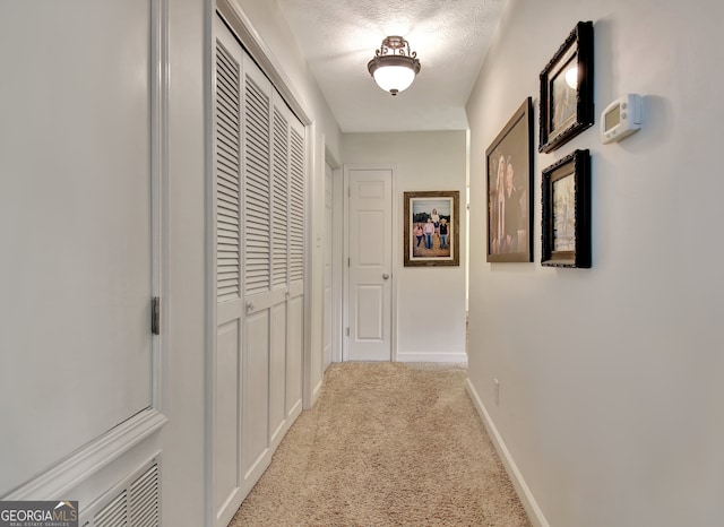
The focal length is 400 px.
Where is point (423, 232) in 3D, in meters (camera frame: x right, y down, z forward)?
(0.69, -0.35, 4.49)

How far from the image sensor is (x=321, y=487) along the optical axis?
1998 millimetres

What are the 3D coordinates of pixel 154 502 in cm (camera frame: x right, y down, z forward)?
(-58, 66, 111)

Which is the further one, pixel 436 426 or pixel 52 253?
pixel 436 426

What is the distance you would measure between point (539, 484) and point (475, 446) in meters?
0.83

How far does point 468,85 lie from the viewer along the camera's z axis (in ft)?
10.7

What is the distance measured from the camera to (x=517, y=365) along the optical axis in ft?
6.67

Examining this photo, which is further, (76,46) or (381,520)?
(381,520)

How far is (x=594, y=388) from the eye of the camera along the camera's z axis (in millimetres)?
1188

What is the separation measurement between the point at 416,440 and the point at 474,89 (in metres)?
2.69

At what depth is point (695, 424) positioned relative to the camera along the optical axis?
773 millimetres

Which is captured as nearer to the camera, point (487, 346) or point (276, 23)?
point (276, 23)

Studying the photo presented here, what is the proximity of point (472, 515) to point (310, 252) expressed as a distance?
1920mm

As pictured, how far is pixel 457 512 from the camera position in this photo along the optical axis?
181 centimetres

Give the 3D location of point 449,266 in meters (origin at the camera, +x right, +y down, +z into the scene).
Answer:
(0.97, 0.03, 4.45)

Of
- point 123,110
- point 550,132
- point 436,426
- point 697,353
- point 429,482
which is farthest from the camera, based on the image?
point 436,426

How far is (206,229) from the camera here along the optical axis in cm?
144

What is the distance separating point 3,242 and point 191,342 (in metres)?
0.72

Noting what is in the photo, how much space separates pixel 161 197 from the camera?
44.5 inches

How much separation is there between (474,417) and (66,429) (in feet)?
8.59

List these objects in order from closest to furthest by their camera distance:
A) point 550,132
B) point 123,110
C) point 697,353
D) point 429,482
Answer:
point 697,353, point 123,110, point 550,132, point 429,482

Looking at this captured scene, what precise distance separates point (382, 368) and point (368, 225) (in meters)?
1.57

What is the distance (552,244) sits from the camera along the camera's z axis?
5.01 feet
